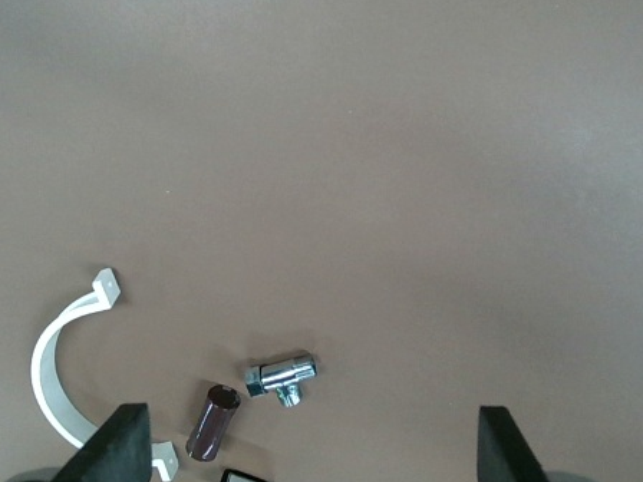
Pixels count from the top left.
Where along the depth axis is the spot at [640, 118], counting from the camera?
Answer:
~397 mm.
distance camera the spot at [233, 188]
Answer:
~433 mm.
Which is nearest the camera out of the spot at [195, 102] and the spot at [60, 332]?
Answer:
The spot at [195, 102].
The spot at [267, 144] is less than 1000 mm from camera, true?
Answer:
Yes.
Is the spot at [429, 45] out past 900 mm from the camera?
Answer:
No.
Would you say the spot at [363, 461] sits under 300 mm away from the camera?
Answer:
No.
